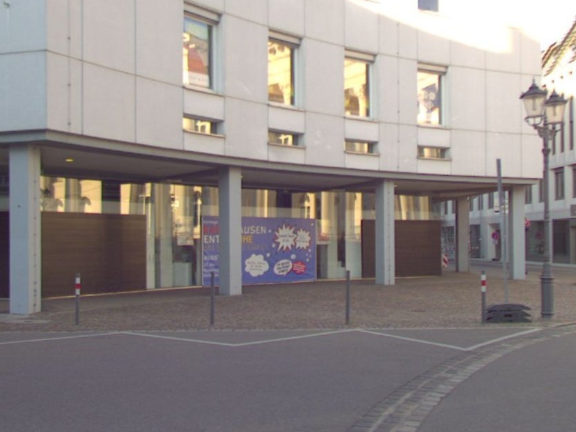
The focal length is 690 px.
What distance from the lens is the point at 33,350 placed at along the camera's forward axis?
387 inches

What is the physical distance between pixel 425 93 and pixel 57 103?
46.2ft

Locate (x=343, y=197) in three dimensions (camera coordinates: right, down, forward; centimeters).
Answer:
(227, -73, 2907)

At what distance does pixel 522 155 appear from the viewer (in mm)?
25690

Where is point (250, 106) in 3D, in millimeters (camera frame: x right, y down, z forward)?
(-1043, -2918, 19145)

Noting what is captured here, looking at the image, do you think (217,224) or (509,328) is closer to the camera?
(509,328)

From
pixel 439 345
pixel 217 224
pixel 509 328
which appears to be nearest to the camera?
pixel 439 345

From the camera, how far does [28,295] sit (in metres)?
14.2

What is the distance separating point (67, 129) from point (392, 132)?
39.2 ft

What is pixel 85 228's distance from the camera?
60.4 ft

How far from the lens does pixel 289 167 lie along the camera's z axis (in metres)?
20.4

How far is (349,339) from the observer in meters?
10.9

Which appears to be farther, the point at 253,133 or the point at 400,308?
the point at 253,133

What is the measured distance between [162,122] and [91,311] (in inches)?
184

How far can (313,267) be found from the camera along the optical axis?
24961mm

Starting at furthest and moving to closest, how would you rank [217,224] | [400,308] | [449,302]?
1. [217,224]
2. [449,302]
3. [400,308]

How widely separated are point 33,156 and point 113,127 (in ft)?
6.13

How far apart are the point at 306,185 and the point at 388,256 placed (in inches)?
142

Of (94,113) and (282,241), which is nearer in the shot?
(94,113)

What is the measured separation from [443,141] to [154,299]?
11441 millimetres

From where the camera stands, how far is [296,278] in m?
24.3

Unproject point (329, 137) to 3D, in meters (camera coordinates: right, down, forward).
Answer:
(1.26, -2.32, 21.35)

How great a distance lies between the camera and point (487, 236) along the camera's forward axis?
62.8m
